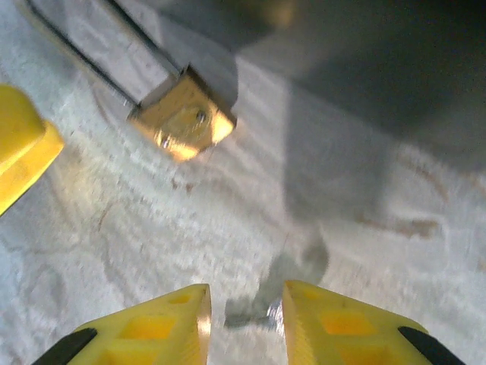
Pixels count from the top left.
To bring the jaws onto the key at pixel (x=274, y=313) vertically in the wrist view, the gripper should travel 2cm down.
Compared with the fingertips, the key at pixel (x=274, y=313) sits off to the side by 1cm to the right.
